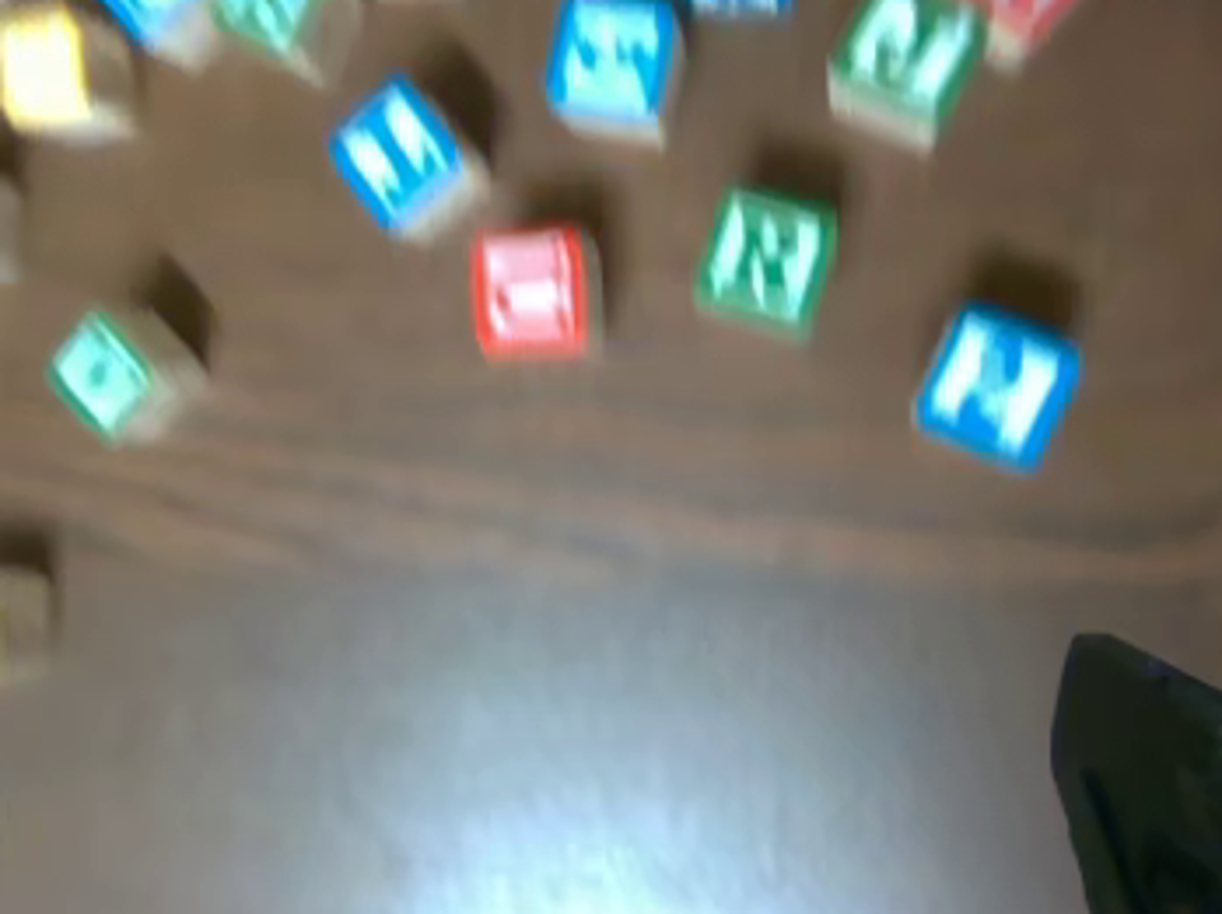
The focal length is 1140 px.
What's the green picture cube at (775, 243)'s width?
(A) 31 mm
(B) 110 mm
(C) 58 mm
A
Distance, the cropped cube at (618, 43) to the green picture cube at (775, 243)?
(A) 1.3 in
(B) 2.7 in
B
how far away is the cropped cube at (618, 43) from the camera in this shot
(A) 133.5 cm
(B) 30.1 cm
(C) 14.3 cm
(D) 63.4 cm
B
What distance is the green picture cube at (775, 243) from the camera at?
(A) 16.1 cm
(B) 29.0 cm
B
